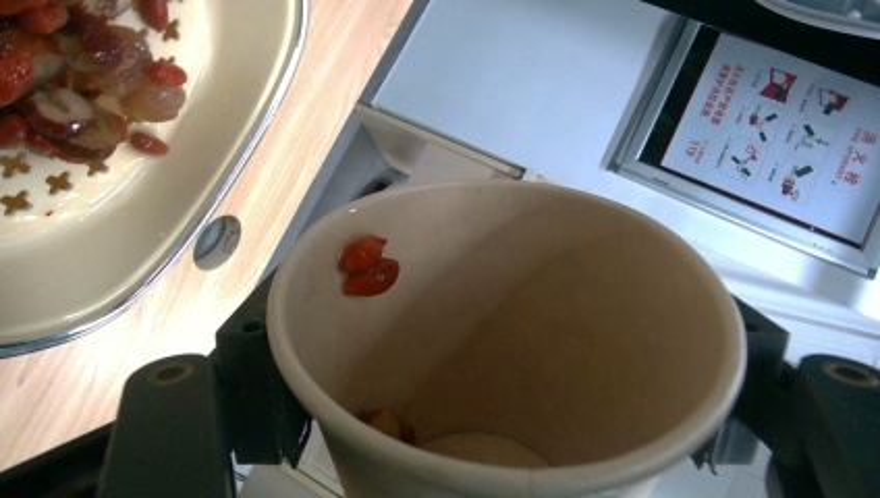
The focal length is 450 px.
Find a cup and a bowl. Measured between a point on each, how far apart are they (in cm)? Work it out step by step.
Cup: pixel (519, 343), depth ≈ 13.0 cm
Bowl: pixel (206, 196), depth ≈ 14.8 cm
Offset across the image ≈ 10.9 cm
Depth offset = 14.8 − 13.0 = 1.8 cm
Total distance = √(offset across the image² + depth offset²) = √(10.9² + 1.8²) = 11.0 cm
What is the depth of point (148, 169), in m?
0.14
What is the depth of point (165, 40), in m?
0.14
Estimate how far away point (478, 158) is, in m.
1.50
